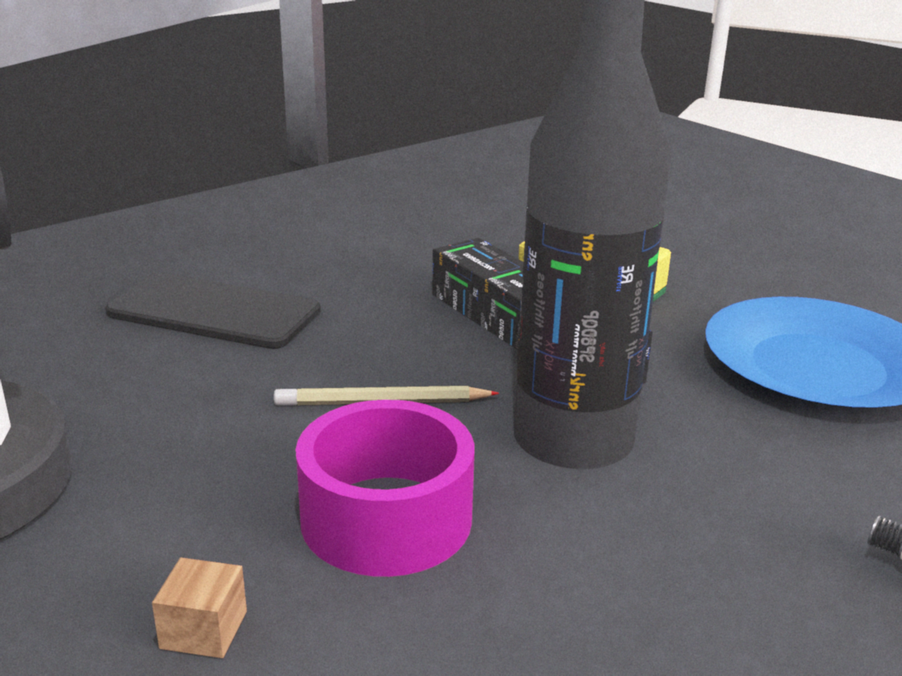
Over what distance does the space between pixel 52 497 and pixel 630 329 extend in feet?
1.09

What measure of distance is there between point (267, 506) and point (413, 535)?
0.10m

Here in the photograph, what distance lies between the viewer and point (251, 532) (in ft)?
1.75

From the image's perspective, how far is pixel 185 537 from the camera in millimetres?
530

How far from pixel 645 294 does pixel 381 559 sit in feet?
0.67

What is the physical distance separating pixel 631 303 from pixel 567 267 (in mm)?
43

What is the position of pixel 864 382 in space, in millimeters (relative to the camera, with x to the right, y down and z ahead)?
(284, 31, 682)

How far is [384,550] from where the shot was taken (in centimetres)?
49.8

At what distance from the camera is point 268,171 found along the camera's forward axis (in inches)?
116.09

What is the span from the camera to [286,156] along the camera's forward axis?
307.9cm

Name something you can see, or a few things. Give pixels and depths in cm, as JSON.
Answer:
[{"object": "block", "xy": [200, 608], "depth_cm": 44.1}]

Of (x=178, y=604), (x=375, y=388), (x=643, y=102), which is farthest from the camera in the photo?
(x=375, y=388)

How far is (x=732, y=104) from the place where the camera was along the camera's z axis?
1947 mm

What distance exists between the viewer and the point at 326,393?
645 mm

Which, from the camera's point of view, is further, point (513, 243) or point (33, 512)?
point (513, 243)

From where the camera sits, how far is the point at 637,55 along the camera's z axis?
50.6cm

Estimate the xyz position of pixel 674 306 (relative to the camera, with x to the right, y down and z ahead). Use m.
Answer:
(0.178, -0.025, 0.790)

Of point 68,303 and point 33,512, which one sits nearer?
point 33,512
